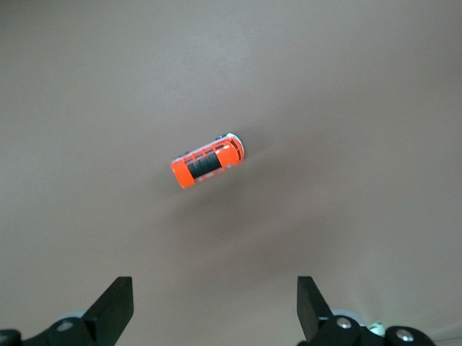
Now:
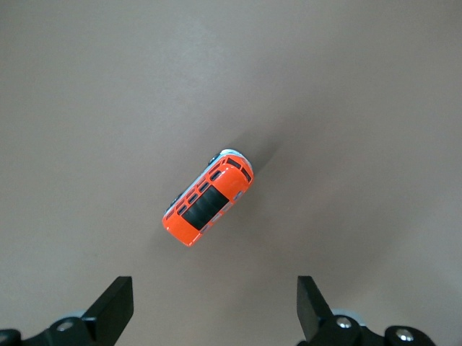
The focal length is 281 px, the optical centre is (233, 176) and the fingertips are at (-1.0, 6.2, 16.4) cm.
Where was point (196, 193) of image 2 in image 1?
[202, 153]
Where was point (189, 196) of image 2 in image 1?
[196, 154]
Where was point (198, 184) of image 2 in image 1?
[205, 149]
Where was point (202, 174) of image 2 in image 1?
[210, 143]
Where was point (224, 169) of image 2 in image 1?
[226, 145]
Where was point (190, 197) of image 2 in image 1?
[197, 155]
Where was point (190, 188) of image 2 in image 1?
[199, 149]
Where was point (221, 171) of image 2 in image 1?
[224, 146]
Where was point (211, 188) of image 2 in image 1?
[213, 154]
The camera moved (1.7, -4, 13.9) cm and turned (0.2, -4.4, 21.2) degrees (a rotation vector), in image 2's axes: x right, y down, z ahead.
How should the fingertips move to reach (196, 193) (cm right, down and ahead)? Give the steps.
Same point in image 1: (202, 153)
Lens distortion: small
With the camera's turn undone = (202, 153) rotated by (-0.2, 4.4, -21.2) degrees = (217, 163)
Shift in y = 163 - 193 = -30 px
Pixels from centre = 163 - 176 = -13 px
Depth = (focal length * move down - pixels from centre * move ahead) / shift = (281 * (-4) - (-13) * 13.9) / (-30) = (-1124 - (-180.7)) / (-30) = -943.3 / (-30) = 31.4 cm
Right of the camera = (x - centre x) * depth / focal length = (196 - 233) * 31.4 / 281 = -4.1 cm
Down from the camera = (y - centre y) * depth / focal length = (193 - 176) * 31.4 / 281 = 1.9 cm
From the fingertips = (right, down, depth) - fingertips = (-4.1, 1.9, 31.4) - (-1.0, 6.2, 16.4) = (-3.1, -4.3, 15.0) cm
If I closed now, would that point be between the fingertips? no
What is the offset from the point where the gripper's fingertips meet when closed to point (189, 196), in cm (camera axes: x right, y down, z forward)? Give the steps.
Same point in image 1: (196, 154)
Lens distortion: small
With the camera's turn undone = (196, 154) rotated by (-0.2, 4.4, -21.2) degrees = (212, 166)
Shift in y = 166 - 196 = -30 px
Pixels from centre = 166 - 176 = -10 px
Depth = (focal length * move down - pixels from centre * move ahead) / shift = (281 * (-4) - (-10) * 13.9) / (-30) = (-1124 - (-139)) / (-30) = -985 / (-30) = 32.8 cm
Right of the camera = (x - centre x) * depth / focal length = (189 - 233) * 32.8 / 281 = -5.1 cm
Down from the camera = (y - centre y) * depth / focal length = (196 - 176) * 32.8 / 281 = 2.3 cm
From the fingertips = (right, down, depth) - fingertips = (-5.1, 2.3, 32.8) - (-1.0, 6.2, 16.4) = (-4.1, -3.9, 16.4) cm
If I closed now, would that point be between the fingertips? no
